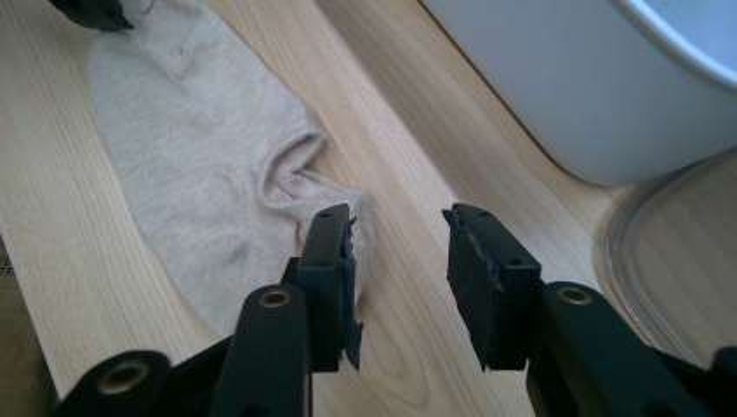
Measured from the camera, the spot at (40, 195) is 17 cm away.
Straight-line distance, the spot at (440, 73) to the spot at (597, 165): 8 cm.
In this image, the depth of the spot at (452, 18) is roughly 17 cm.
